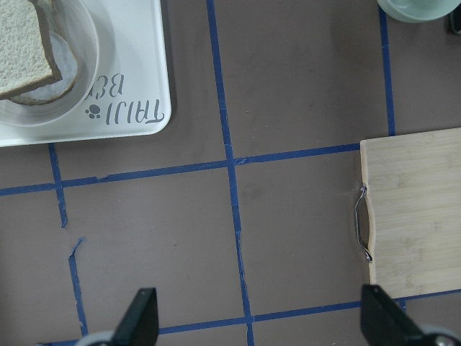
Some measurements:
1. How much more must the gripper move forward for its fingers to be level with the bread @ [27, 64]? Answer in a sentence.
Depth-wise, along the approach, the bread @ [27, 64] lies in front of the fingers by 25.8 cm.
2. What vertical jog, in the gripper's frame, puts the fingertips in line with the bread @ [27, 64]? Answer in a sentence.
The vertical component of the bread @ [27, 64]'s offset from the gripper axis, in the wrist image, is 16.0 cm up.
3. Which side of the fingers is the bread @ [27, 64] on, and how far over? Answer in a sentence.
The left/right gap between the gripper fingers and the bread @ [27, 64] measures 25.8 cm to the left.
